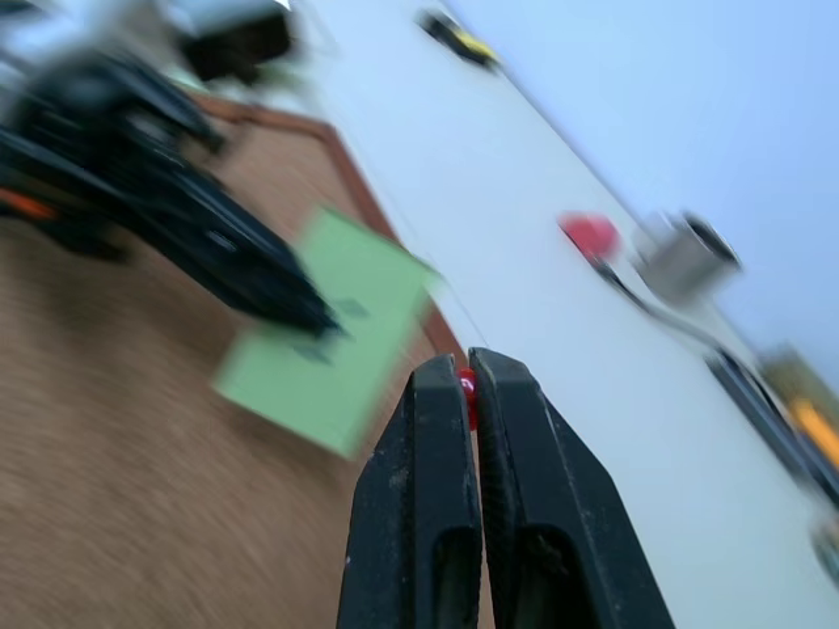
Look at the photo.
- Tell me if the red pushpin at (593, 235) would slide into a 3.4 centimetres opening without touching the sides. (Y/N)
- N.
